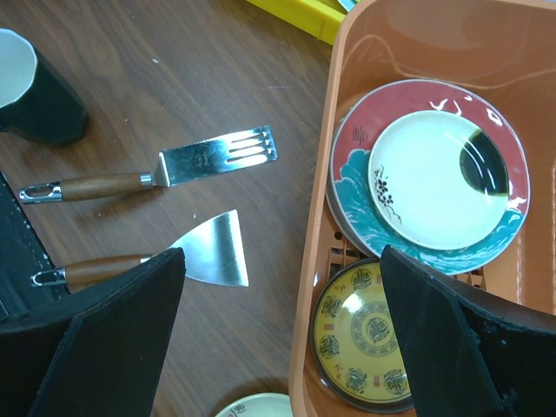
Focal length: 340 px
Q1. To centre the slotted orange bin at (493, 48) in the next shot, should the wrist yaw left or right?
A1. right

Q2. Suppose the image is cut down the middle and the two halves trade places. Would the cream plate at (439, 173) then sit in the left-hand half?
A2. yes

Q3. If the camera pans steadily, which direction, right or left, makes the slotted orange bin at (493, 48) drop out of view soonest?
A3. left

